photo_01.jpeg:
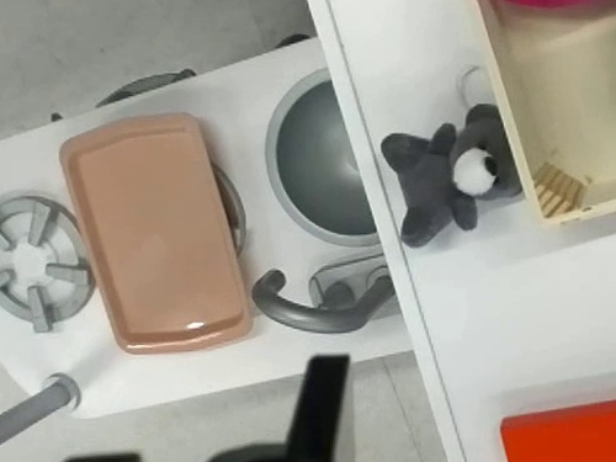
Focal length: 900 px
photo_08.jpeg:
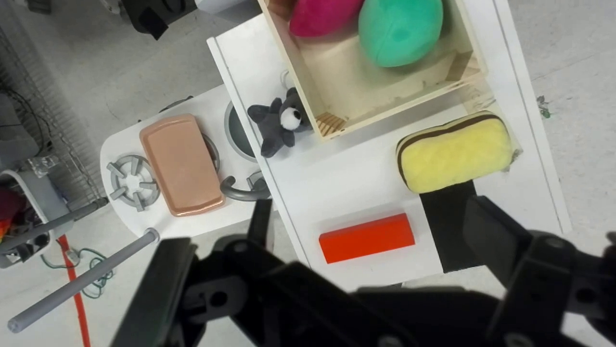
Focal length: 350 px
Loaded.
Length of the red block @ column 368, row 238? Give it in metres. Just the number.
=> 0.09
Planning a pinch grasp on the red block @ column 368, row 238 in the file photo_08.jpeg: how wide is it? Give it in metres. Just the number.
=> 0.03
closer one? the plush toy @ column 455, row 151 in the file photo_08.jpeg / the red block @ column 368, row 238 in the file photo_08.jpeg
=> plush toy
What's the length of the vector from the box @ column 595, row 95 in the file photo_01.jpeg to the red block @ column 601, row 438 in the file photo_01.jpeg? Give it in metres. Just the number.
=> 0.16
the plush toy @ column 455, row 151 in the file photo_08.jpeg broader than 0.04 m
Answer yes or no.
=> Yes
